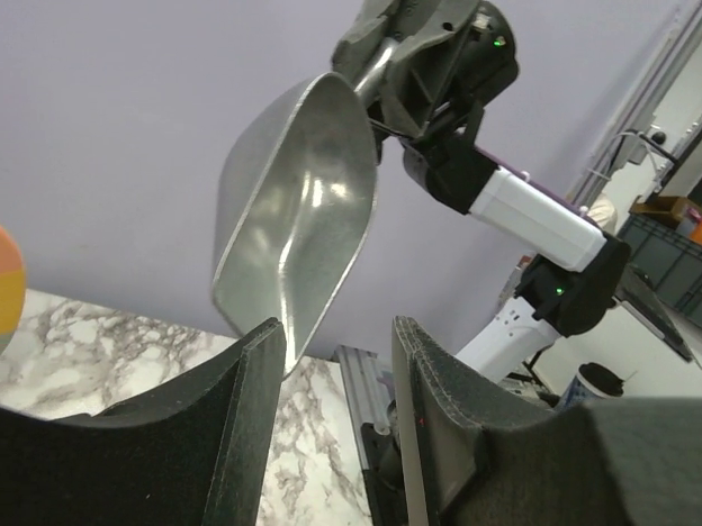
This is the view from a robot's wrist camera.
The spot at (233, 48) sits 628mm from the camera.
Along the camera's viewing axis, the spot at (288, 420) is 676mm out.
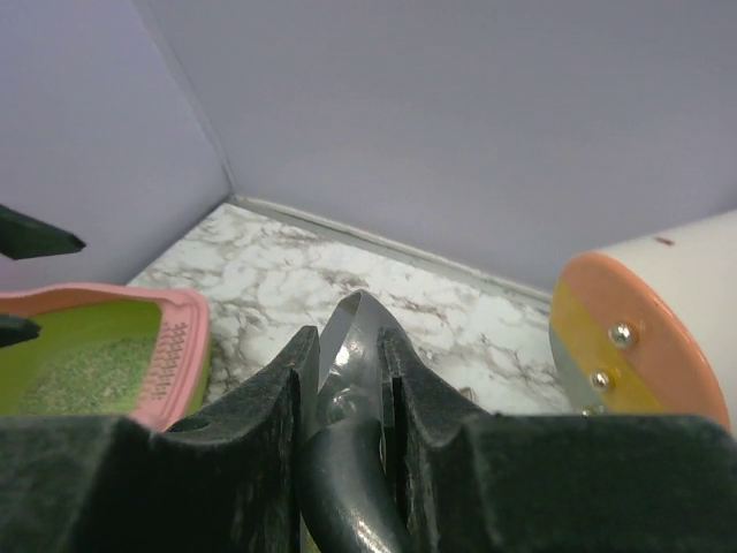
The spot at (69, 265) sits 801mm from the camera.
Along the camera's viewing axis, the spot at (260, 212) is 962mm out.
